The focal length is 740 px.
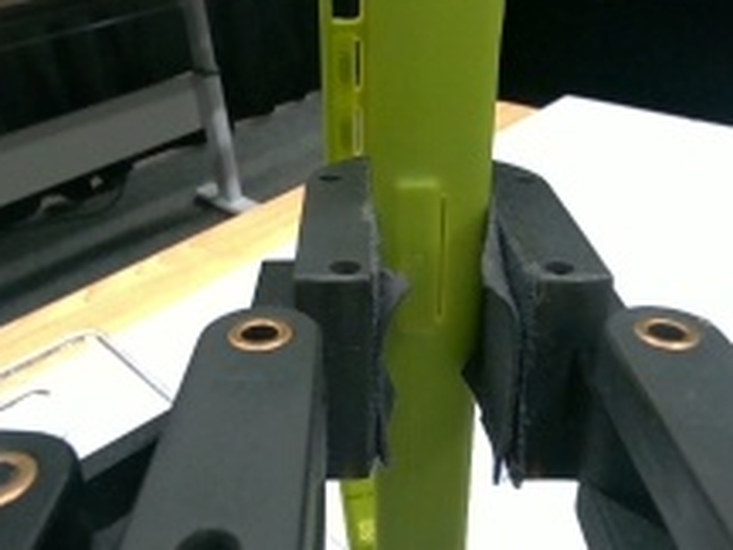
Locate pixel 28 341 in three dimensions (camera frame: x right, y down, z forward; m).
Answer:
(-0.216, 0.042, 0.473)

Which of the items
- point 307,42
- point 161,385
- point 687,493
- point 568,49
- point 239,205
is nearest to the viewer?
point 687,493

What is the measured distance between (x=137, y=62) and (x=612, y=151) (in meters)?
1.70

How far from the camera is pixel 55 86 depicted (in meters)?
1.88

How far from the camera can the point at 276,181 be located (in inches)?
84.00

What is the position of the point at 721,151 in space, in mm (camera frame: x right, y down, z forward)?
(285, -100, 585)

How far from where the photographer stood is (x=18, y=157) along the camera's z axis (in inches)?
66.48

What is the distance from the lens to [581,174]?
0.57 metres

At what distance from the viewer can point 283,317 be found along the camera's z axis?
0.08 m

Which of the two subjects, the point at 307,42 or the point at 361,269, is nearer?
the point at 361,269

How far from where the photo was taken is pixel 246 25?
237.6cm

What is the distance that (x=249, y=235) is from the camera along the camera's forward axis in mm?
569

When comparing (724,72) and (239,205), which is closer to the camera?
(724,72)

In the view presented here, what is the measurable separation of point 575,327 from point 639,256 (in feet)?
1.35

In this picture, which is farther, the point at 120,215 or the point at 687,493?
the point at 120,215

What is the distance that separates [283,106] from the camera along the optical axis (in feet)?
8.61

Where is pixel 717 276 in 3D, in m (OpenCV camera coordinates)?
(0.210, 0.001, 0.438)

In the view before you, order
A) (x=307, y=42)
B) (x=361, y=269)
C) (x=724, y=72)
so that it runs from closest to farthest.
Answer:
1. (x=361, y=269)
2. (x=724, y=72)
3. (x=307, y=42)

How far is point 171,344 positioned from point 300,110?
7.529 feet

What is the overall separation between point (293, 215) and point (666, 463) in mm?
541

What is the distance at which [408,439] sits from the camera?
103 mm

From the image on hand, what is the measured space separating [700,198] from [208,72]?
59.34 inches

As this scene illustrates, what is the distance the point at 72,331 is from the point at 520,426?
0.44 metres
